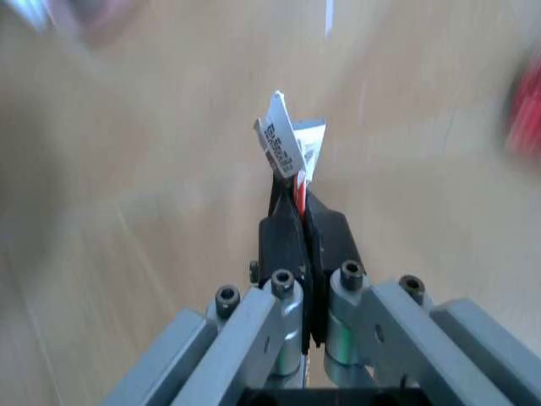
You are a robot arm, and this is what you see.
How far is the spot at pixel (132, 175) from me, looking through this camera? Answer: 339 mm.
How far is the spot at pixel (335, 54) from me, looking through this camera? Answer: 274 mm.
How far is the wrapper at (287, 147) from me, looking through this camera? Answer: 120 mm.
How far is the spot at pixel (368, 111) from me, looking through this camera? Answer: 252 mm.
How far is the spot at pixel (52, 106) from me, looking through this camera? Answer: 417 mm.
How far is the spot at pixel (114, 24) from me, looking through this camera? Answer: 407 mm.
